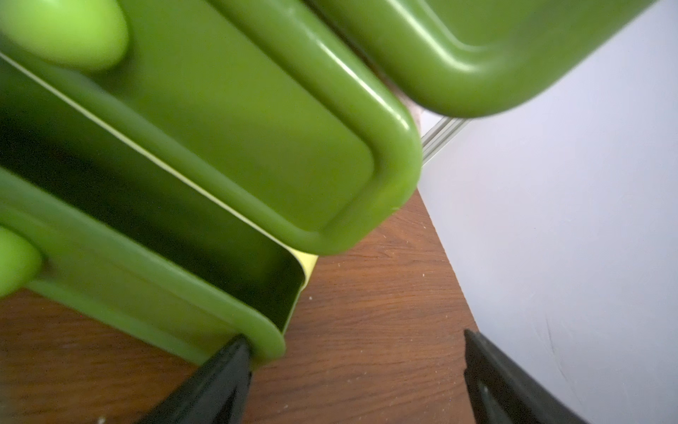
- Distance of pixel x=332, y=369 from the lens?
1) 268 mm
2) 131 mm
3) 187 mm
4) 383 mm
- 3
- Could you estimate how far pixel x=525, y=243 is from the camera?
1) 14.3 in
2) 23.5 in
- 1
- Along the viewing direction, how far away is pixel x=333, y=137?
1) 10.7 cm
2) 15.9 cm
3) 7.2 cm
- 3
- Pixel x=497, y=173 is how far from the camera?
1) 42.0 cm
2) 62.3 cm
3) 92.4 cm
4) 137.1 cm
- 1
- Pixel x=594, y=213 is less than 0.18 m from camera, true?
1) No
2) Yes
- 1
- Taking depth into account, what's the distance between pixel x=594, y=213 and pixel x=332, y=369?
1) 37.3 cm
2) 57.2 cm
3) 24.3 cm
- 1
